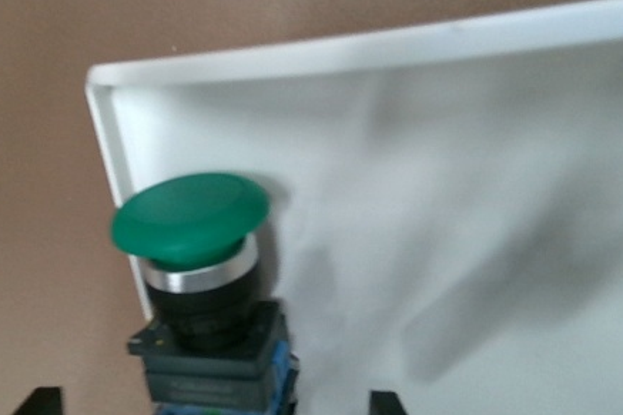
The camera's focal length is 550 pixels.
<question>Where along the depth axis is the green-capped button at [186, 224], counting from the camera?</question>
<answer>151 millimeters.</answer>
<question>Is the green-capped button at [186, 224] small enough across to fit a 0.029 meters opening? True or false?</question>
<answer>False.</answer>
